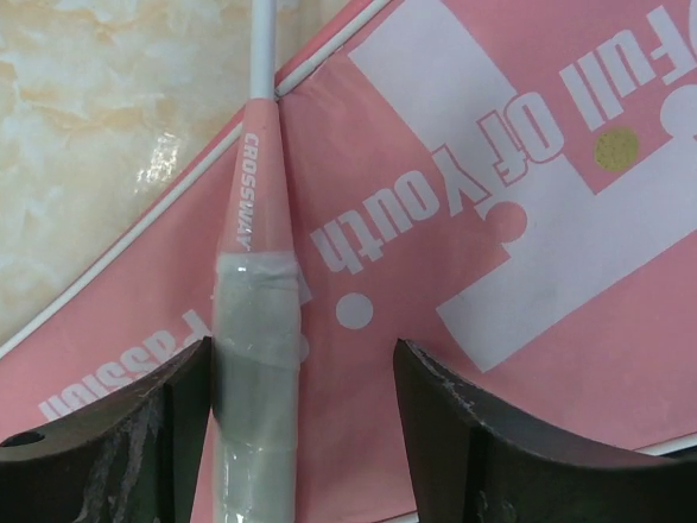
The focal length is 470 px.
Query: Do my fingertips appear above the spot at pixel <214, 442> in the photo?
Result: yes
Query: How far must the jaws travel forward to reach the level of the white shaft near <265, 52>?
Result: approximately 59 mm
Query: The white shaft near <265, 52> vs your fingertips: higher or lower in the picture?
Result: higher
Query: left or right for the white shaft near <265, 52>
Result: left
